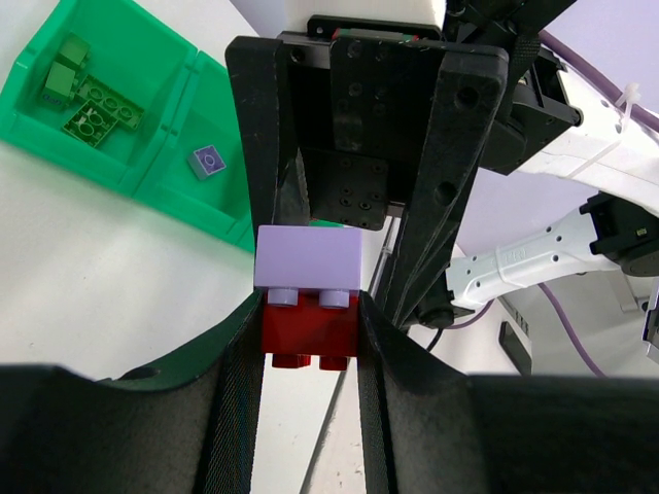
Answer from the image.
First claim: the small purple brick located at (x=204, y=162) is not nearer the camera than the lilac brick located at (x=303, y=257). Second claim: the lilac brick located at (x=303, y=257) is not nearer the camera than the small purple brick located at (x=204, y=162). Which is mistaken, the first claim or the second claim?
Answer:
the second claim
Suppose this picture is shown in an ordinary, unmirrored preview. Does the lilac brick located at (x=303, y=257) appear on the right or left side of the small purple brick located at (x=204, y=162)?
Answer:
right
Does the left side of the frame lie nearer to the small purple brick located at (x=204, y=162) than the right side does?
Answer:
yes
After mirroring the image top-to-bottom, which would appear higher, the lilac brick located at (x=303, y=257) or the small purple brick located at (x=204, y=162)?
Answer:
the lilac brick
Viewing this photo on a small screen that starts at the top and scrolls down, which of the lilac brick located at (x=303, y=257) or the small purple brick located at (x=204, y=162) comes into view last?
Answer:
the lilac brick
